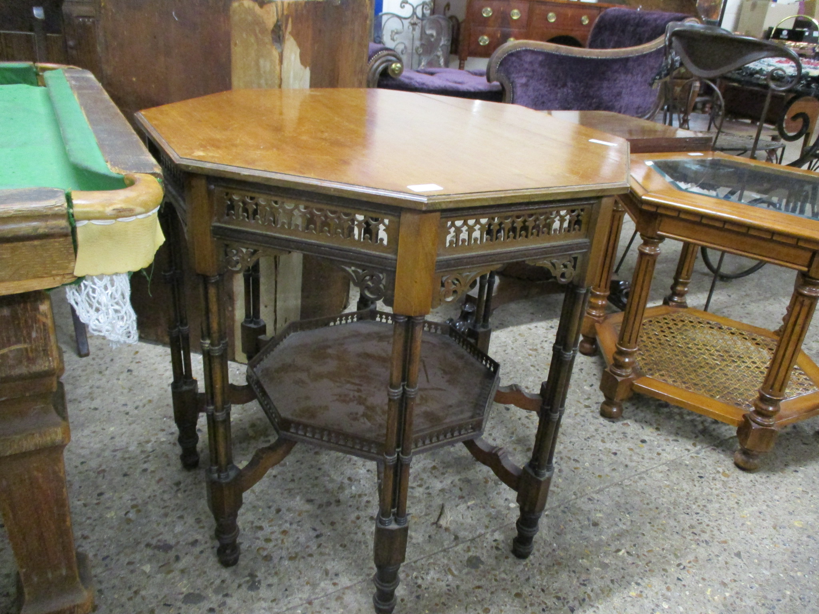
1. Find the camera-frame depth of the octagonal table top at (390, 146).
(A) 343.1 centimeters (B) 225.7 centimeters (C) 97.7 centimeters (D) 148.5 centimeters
(D) 148.5 centimeters
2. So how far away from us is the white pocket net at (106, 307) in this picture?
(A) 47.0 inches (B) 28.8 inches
(A) 47.0 inches
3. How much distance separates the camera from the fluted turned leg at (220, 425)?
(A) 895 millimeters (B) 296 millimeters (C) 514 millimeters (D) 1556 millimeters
(D) 1556 millimeters
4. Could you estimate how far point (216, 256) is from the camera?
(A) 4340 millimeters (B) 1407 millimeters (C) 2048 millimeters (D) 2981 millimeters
(B) 1407 millimeters
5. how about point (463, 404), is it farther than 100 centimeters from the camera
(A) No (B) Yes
(B) Yes
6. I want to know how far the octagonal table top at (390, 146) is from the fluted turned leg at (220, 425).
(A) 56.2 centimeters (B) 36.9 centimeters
(A) 56.2 centimeters
